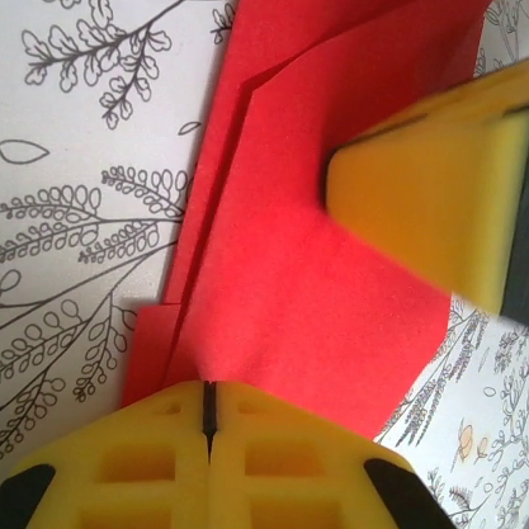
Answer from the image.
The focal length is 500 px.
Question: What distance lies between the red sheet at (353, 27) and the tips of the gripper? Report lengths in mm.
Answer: 84 millimeters.

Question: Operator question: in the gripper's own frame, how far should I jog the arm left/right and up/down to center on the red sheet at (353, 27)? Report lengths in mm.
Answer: 31 millimeters to the right, 64 millimeters up.

